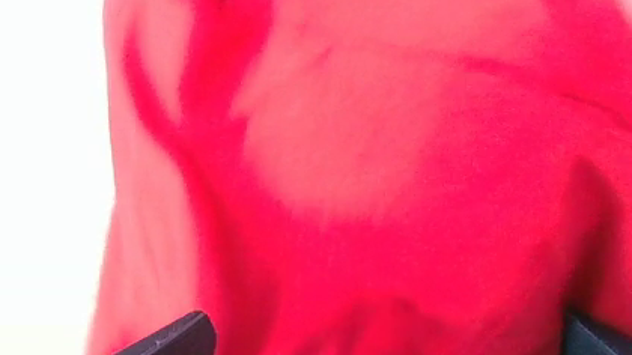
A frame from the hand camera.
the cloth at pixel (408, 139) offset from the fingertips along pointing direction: 31 mm
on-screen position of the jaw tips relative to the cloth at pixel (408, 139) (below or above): below
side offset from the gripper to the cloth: right 7 mm
